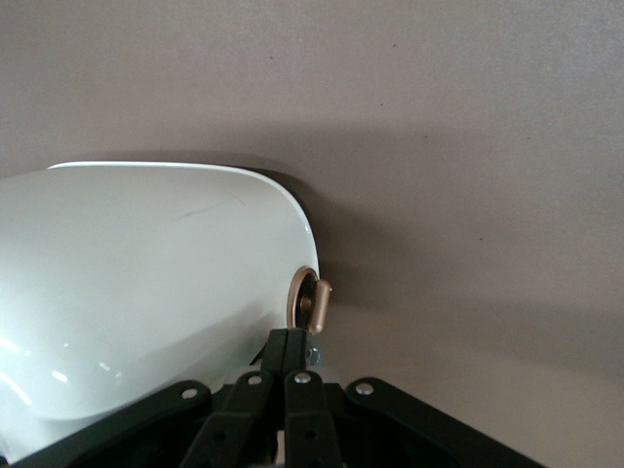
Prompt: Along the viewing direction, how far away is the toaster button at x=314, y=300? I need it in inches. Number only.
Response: 7.8

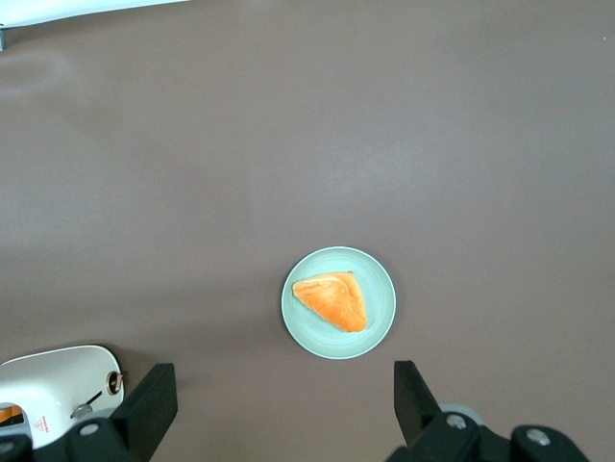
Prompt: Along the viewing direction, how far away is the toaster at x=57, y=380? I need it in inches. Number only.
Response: 21.2

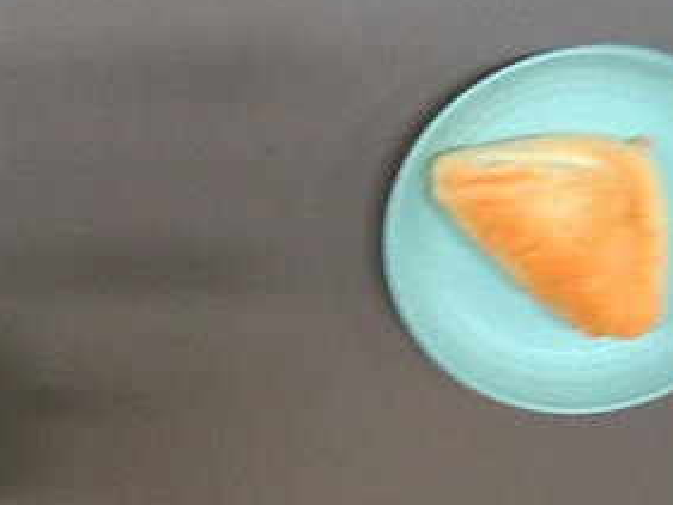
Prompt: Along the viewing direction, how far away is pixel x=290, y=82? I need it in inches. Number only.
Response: 19.5

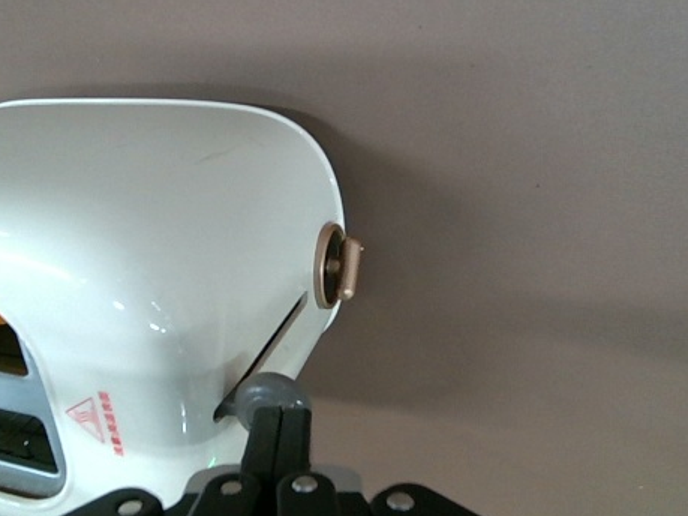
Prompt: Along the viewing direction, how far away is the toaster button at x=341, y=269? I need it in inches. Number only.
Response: 10.3

